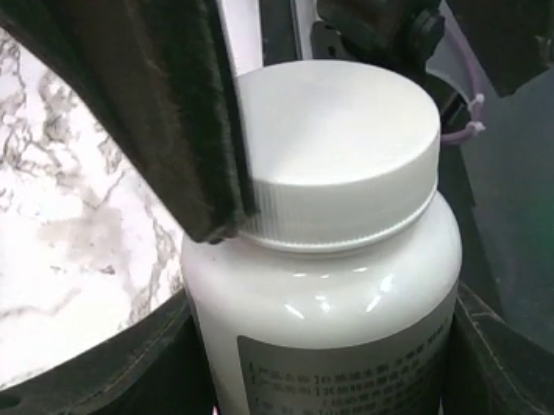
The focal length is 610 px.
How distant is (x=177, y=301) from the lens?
129 millimetres

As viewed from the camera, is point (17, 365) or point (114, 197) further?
point (114, 197)

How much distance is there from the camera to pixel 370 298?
9.0 cm

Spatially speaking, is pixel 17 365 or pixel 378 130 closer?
pixel 378 130

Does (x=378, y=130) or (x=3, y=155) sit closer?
(x=378, y=130)

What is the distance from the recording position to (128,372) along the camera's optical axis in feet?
0.304

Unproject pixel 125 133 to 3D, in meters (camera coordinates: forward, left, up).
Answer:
(0.084, 0.020, 0.010)

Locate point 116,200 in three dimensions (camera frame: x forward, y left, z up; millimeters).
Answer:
(438, 109, 5)

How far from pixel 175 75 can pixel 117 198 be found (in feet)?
1.261

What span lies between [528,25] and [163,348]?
0.089 metres

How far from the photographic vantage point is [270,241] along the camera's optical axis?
0.087m

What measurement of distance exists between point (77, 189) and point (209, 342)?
35.9 cm

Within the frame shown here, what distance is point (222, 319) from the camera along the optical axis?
97 millimetres

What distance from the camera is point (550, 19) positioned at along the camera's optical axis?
0.357 feet

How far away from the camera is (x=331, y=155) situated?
85 mm

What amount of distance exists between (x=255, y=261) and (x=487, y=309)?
52 mm

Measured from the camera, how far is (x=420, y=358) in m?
0.101

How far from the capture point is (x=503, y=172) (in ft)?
1.638

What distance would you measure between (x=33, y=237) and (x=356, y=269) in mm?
364

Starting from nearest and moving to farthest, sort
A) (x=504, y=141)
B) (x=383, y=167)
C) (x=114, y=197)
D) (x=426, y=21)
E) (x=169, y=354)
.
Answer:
(x=383, y=167), (x=169, y=354), (x=426, y=21), (x=114, y=197), (x=504, y=141)

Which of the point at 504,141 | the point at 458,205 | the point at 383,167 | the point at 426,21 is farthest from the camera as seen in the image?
the point at 504,141

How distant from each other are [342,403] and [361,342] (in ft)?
0.048

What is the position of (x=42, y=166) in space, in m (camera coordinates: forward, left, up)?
(0.448, 0.161, 0.029)
